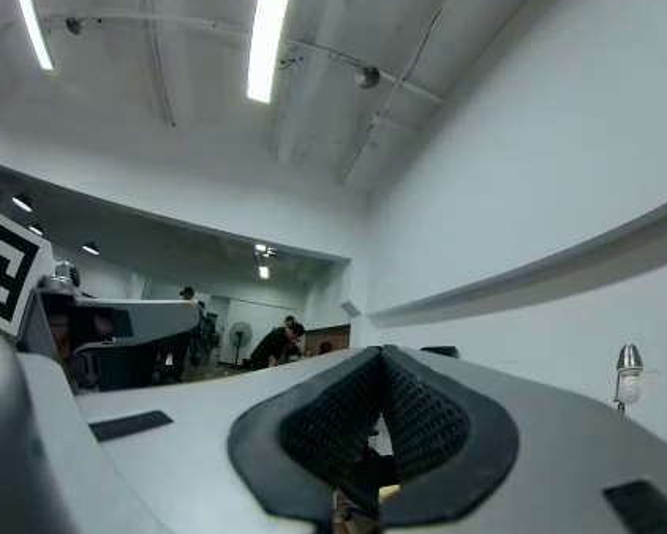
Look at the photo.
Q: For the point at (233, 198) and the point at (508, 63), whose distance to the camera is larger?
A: The point at (233, 198).
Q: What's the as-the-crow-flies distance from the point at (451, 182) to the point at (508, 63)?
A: 0.89 metres.
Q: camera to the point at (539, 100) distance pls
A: 0.72 metres.
